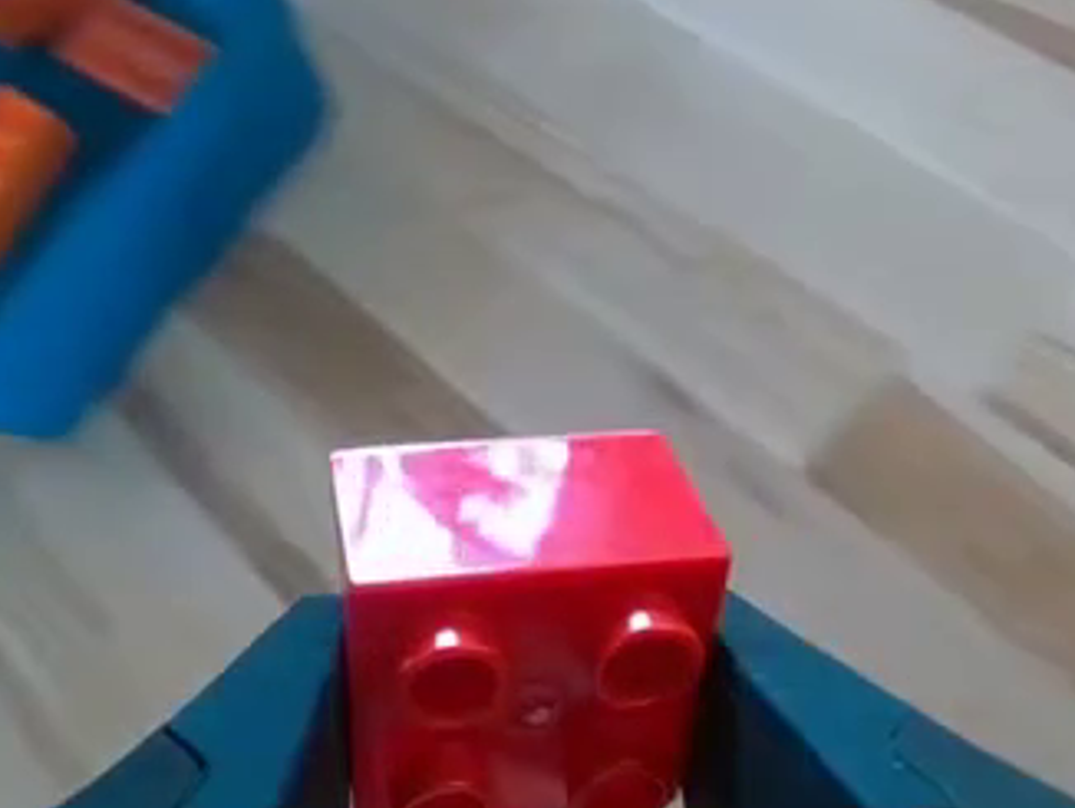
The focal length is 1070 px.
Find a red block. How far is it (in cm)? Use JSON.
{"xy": [539, 559], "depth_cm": 8.6}
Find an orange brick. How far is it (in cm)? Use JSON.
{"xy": [130, 51], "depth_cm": 39.9}
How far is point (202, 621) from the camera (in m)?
0.353
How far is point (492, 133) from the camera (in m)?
0.360
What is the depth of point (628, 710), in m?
0.092
